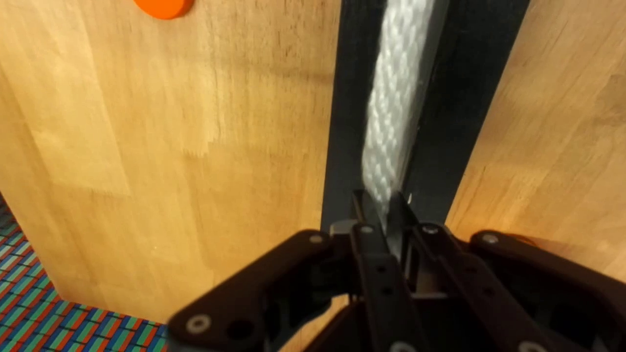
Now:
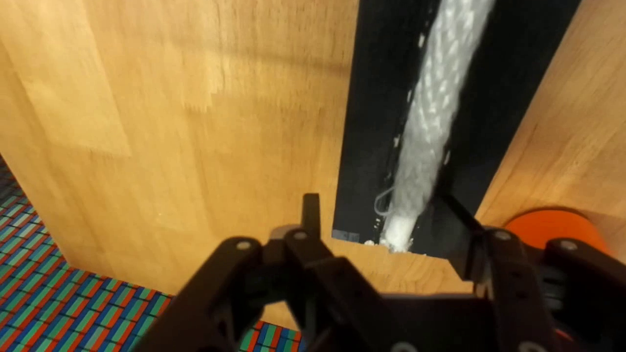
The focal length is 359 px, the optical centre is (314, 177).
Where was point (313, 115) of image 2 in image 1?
[298, 160]
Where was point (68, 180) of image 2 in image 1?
[67, 217]
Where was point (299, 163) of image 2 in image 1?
[286, 200]
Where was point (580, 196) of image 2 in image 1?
[526, 224]
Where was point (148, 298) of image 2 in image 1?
[135, 328]
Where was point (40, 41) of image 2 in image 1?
[52, 97]
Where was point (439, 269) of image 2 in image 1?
hidden
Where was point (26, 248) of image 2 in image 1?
[8, 281]
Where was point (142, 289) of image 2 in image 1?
[128, 319]
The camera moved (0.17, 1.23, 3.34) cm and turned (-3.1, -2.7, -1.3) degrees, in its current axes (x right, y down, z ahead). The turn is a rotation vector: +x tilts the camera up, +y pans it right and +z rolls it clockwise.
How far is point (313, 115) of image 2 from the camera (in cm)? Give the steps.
Same point in image 1: (298, 160)
Lens distortion: small
Without the rotation = (298, 160) rotated by (3.1, 2.7, 1.3) degrees = (316, 140)
Parallax in y = 140 − 115 = 25 px
Pixels from centre = 140 − 177 = -37 px
Depth = (focal length × move down − pixels from centre × move ahead) ÷ parallax = (359 × 1.23 − (-37) × 3.34) ÷ 25 = (441.57 − (-123.58)) ÷ 25 = 565.15 ÷ 25 = 22.6 cm
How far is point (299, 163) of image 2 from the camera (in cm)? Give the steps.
Same point in image 1: (286, 200)
Lens distortion: small
Without the rotation = (286, 200) rotated by (3.1, 2.7, 1.3) degrees = (303, 180)
Parallax in y = 180 − 163 = 17 px
Pixels from centre = 180 − 177 = 3 px
Depth = (focal length × move down − pixels from centre × move ahead) ÷ parallax = (359 × 1.23 − 3 × 3.34) ÷ 17 = (441.57 − 10.02) ÷ 17 = 431.55 ÷ 17 = 25.4 cm
